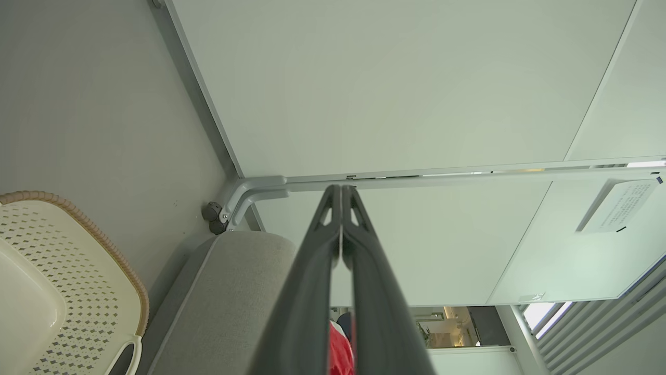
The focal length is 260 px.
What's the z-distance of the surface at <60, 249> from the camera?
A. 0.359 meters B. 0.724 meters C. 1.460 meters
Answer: A
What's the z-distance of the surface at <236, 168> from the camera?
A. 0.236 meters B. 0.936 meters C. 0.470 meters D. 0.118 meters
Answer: B
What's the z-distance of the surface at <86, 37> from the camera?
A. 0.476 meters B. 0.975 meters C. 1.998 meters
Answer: A
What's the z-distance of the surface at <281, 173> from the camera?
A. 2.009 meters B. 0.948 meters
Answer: B
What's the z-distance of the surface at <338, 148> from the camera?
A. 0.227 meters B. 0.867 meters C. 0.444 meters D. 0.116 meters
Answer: B
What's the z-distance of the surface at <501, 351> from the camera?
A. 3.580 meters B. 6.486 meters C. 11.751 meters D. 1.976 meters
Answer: A
